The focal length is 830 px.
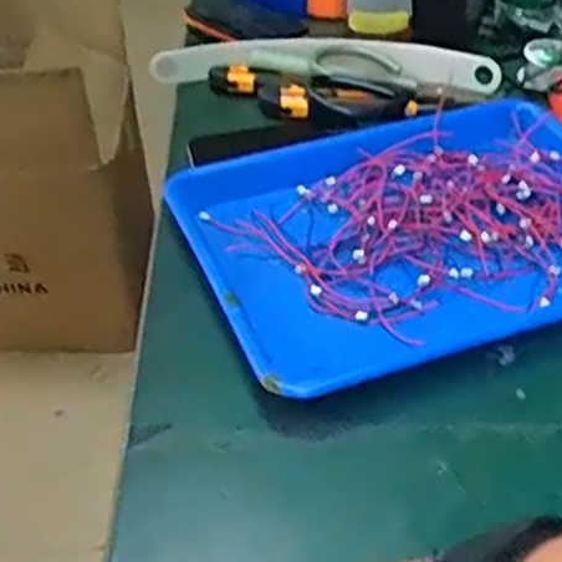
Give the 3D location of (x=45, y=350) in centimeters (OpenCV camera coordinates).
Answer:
(-44.5, 13.1, 158.0)

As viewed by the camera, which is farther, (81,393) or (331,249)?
(81,393)

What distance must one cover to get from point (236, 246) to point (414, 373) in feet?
0.533

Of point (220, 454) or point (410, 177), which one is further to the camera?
point (410, 177)

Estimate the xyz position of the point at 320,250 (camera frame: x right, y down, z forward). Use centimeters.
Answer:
(2.8, -2.2, 60.2)

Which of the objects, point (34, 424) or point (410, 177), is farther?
point (34, 424)

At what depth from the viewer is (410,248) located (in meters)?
0.602

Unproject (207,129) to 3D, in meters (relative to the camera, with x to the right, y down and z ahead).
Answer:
(-0.064, -0.132, 0.743)

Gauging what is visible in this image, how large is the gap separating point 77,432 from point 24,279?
28.4 cm

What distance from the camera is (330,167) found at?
0.678 m

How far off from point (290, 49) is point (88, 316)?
860 millimetres

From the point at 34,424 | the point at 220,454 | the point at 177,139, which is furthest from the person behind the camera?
the point at 34,424

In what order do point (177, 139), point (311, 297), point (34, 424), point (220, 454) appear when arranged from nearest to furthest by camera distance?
point (220, 454) < point (311, 297) < point (177, 139) < point (34, 424)

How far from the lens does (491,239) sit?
60.6cm

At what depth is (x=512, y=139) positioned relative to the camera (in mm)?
695

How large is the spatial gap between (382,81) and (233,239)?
246 millimetres

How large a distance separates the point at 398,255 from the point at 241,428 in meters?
0.185

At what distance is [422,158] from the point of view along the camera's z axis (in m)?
0.686

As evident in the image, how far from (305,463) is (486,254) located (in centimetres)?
21.4

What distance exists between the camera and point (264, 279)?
1.869 feet

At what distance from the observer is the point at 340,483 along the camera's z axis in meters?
0.492

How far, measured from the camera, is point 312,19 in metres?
0.888

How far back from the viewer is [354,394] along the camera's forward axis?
19.74 inches
